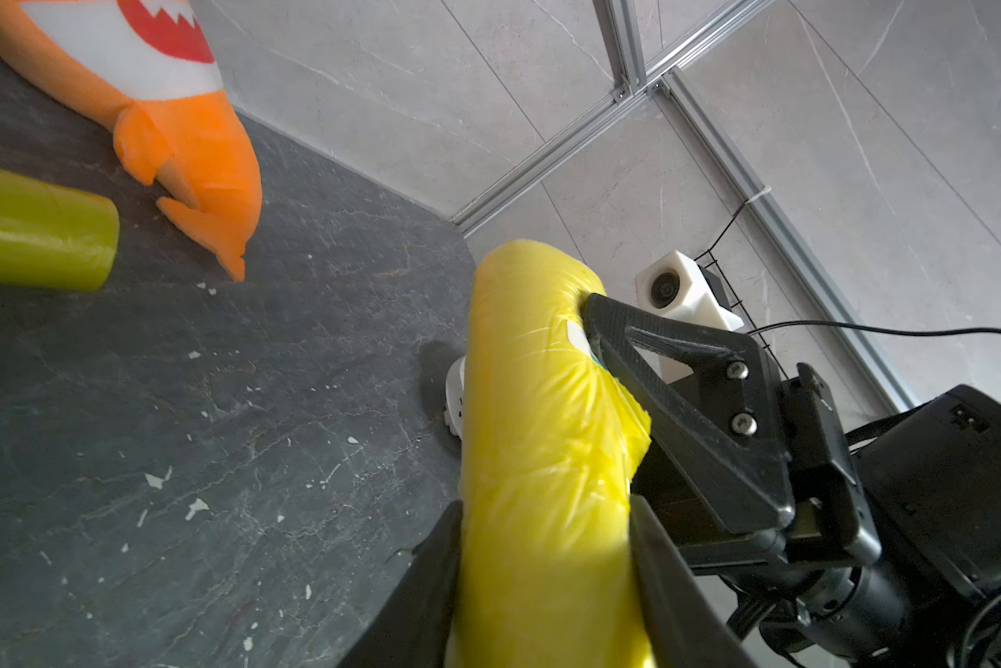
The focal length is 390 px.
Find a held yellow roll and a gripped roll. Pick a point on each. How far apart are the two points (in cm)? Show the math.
Held yellow roll: at (532, 395), depth ≈ 9.1 cm
Gripped roll: at (546, 454), depth ≈ 8.2 cm
Difference across the image ≈ 1.0 cm
Depth difference = 9.1 - 8.2 = 0.9 cm
Distance = √(difference across the image² + depth difference²) = √(1.0² + 0.9²) = 1.3 cm
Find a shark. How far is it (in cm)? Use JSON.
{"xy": [141, 93], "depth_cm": 24.6}
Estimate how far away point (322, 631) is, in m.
0.23
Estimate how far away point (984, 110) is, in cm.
54.6
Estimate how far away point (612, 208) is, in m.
0.73
